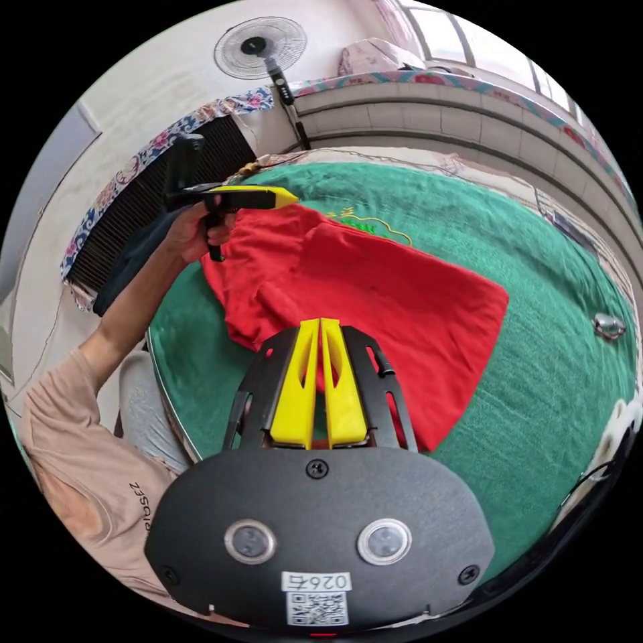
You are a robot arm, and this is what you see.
| pixel (187,392) farther than pixel (481,260) by | 0.073 m |
| farthest of pixel (376,384) and pixel (207,341) | pixel (207,341) |
| pixel (352,413) observed depth | 0.067 m |
| pixel (234,467) depth estimate | 0.042 m |
| pixel (309,282) depth value | 0.277 m |
